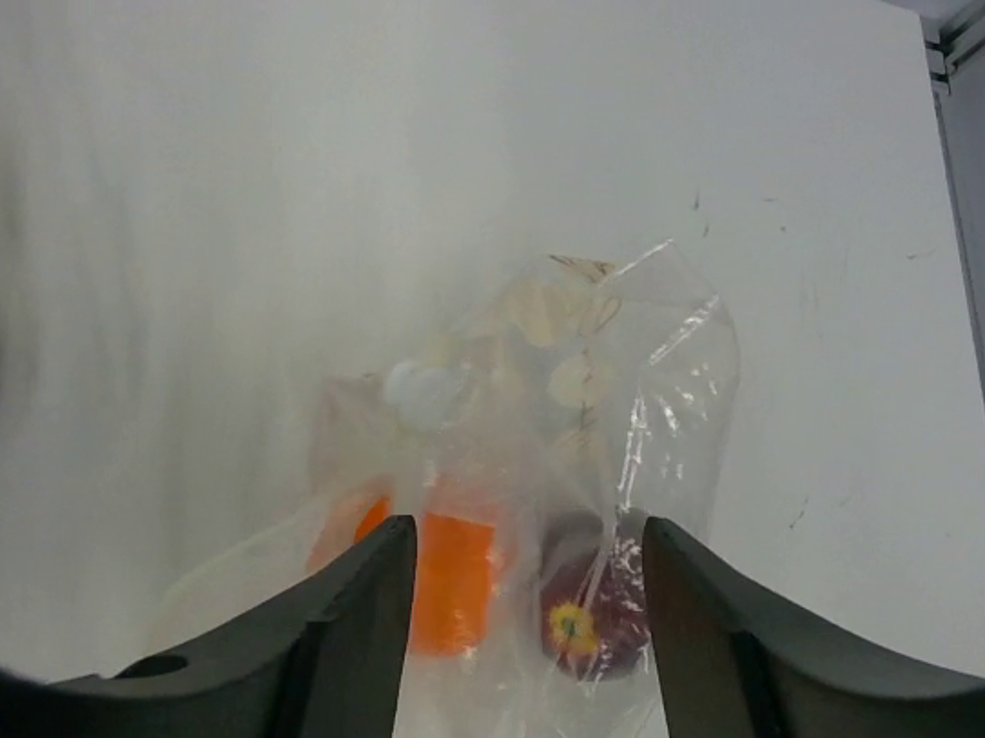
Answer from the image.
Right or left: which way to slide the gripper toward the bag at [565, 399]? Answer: Right
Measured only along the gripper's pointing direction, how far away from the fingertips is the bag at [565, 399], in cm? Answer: About 18.7 cm
